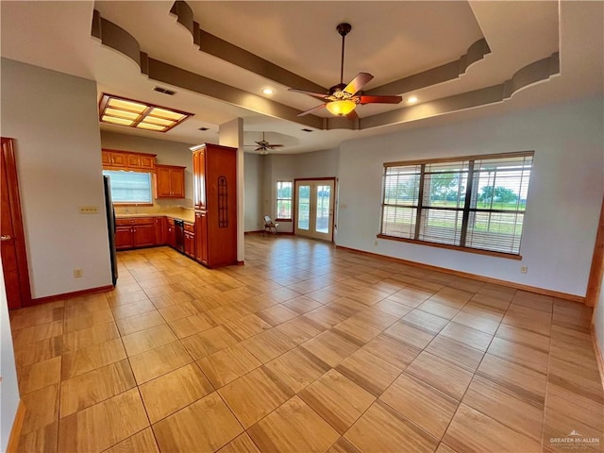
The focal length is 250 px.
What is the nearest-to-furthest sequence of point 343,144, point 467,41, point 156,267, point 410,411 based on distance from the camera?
point 410,411
point 467,41
point 156,267
point 343,144

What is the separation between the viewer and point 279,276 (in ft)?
14.7

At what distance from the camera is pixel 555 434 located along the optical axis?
5.28 ft

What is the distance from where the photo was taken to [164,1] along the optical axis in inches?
81.7

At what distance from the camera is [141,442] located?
4.84ft

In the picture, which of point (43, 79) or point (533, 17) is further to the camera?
point (43, 79)

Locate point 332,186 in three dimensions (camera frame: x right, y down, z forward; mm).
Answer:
(968, -1265, 7852)

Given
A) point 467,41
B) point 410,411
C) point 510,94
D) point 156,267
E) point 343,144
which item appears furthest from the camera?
point 343,144

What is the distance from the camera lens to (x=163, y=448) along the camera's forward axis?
4.73 ft

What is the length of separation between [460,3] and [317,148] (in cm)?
564

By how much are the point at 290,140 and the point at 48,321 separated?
19.9 ft

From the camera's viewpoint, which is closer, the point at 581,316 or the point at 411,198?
the point at 581,316

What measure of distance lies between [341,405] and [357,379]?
0.30 meters

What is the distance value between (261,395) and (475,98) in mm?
4762

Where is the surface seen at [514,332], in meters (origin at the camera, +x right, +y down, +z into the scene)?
(2.39, 1.19, 2.79)

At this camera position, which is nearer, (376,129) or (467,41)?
(467,41)

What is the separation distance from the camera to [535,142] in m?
3.88

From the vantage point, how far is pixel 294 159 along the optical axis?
9.00m

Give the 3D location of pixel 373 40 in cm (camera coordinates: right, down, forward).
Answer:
(82, -215, 287)

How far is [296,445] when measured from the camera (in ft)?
4.88

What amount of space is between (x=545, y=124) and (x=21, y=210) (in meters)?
7.21

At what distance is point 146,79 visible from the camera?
10.1ft

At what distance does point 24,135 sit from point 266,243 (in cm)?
533
